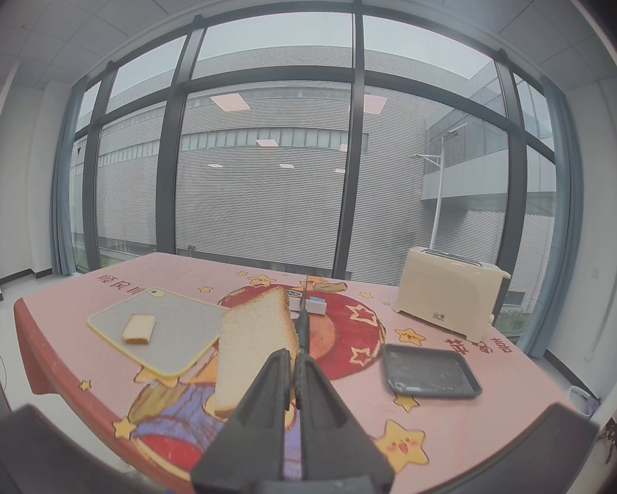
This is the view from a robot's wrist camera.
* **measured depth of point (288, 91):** 4 ft
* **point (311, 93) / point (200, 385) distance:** 6 ft
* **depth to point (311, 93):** 4 ft
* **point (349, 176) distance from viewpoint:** 4 ft
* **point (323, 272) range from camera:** 5 ft
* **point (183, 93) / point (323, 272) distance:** 6 ft
